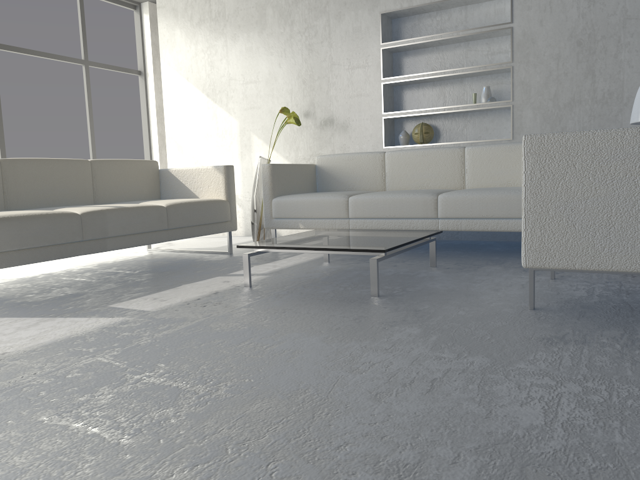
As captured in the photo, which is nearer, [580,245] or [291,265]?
[580,245]

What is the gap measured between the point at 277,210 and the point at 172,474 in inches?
112

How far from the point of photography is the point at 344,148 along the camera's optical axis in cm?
434

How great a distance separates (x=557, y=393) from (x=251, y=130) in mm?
3929

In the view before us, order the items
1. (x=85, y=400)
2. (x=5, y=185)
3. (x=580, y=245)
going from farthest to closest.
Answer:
(x=5, y=185), (x=580, y=245), (x=85, y=400)

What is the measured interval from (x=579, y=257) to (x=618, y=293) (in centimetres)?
49

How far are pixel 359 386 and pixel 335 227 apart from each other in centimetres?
228

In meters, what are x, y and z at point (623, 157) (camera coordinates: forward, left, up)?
(1.66, -0.91, 0.25)

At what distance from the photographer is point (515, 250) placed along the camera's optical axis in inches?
131

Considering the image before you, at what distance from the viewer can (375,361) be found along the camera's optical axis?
1.44m

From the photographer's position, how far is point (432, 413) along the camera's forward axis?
1114 millimetres

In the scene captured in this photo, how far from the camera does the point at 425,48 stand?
4150 millimetres

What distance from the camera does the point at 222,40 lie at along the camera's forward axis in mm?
4779

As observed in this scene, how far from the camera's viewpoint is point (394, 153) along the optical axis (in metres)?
3.89

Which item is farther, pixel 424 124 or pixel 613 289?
pixel 424 124

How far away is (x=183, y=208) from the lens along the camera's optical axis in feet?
10.7

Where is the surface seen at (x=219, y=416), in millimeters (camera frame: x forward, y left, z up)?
(1140, 208, -363)

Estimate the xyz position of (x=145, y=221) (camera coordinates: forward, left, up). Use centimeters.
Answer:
(301, 95, 10)

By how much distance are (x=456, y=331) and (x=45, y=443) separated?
114 centimetres

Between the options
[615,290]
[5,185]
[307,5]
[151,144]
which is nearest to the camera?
[615,290]

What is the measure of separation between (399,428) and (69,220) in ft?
6.87

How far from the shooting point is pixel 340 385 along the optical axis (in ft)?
4.22

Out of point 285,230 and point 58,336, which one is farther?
point 285,230
